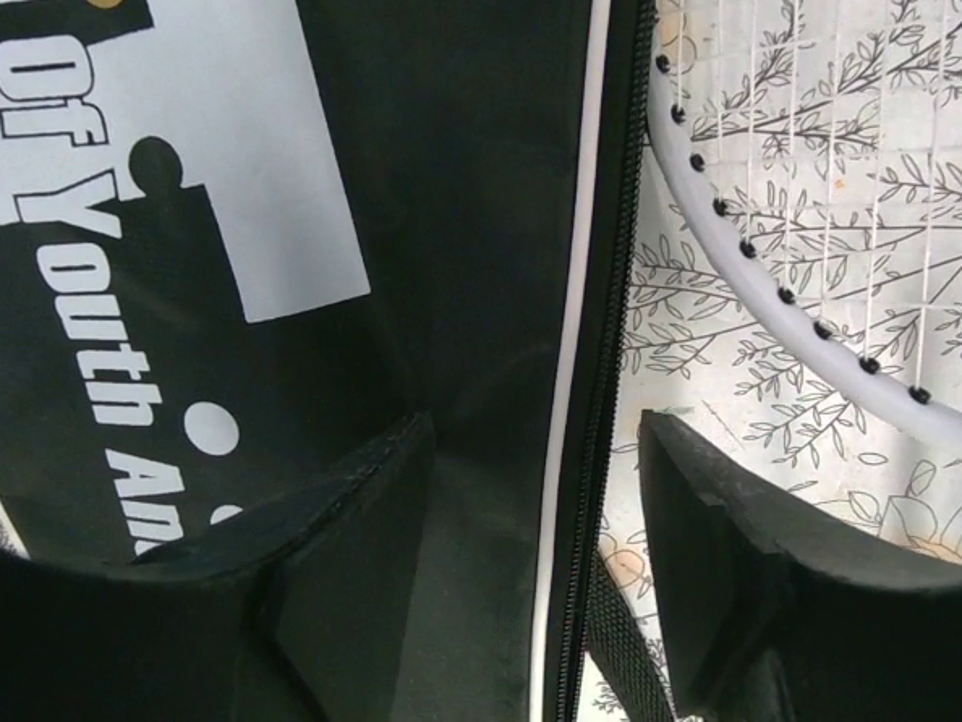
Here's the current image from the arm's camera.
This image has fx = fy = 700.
How far in front of the end effector tip, along its axis, is the racket bag near (245, 170)?
2.7 cm
Looking down from my wrist, is the racket bag near (245, 170) off to my left? Yes or no?
yes
